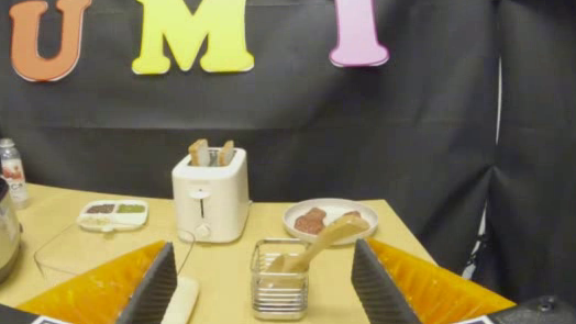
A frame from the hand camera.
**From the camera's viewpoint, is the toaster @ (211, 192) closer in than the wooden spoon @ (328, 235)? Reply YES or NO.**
NO

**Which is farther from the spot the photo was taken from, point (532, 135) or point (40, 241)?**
point (532, 135)

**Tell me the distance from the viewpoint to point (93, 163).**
approx. 92.0 cm

